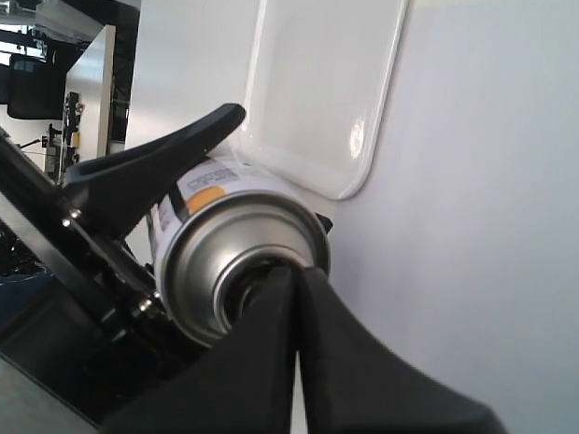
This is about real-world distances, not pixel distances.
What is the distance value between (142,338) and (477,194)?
0.150 metres

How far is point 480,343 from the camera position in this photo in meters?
0.201

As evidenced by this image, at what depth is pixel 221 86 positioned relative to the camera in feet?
1.464

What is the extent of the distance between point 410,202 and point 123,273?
0.464 feet

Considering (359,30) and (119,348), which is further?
(359,30)

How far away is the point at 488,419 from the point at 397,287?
0.190 metres

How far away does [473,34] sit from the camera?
20.8 cm

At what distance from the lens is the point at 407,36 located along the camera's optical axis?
0.791 ft

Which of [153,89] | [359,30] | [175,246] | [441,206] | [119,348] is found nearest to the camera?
[175,246]

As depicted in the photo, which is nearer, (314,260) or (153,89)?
(314,260)

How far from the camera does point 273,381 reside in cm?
6.7

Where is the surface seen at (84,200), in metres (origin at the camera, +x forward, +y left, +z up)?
(0.167, 0.074, 0.006)

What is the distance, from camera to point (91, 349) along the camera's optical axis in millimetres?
163

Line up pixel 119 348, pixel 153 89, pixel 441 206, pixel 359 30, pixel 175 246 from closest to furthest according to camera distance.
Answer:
pixel 175 246 → pixel 119 348 → pixel 441 206 → pixel 359 30 → pixel 153 89

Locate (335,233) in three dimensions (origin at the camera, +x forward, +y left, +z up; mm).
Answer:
(285, -29, -10)

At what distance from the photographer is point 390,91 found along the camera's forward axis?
0.249 m

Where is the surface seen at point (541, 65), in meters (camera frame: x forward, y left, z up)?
(0.182, -0.100, 0.060)

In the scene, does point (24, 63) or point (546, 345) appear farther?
point (24, 63)

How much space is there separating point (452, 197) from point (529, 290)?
52 millimetres

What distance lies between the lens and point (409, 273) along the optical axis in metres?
0.234

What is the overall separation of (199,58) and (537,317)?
0.434 m

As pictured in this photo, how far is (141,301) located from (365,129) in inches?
6.26

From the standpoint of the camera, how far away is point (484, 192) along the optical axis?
201mm
